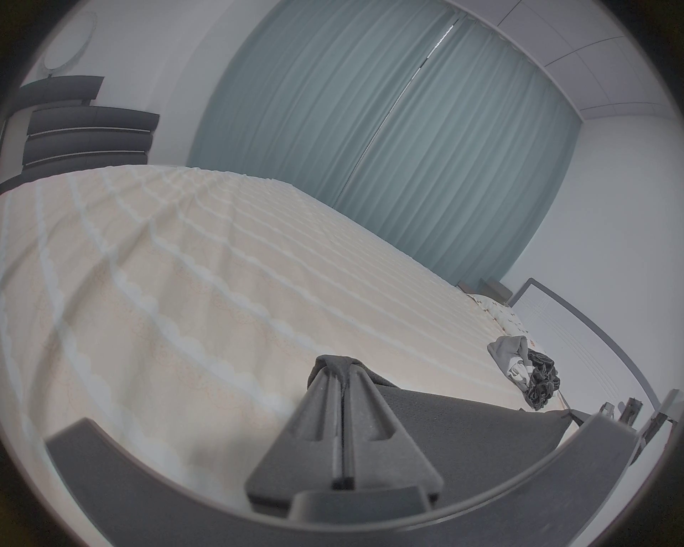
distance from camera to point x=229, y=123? 48.2 in
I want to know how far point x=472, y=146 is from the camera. 43.5 in
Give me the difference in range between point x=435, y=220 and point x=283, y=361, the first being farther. 47.9 in
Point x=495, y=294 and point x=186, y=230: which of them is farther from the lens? point x=495, y=294
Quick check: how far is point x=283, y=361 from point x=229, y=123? 80.2 in
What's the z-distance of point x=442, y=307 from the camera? 23.3 in
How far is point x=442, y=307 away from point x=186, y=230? 28.4 in
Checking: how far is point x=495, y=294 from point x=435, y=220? 34.1 in
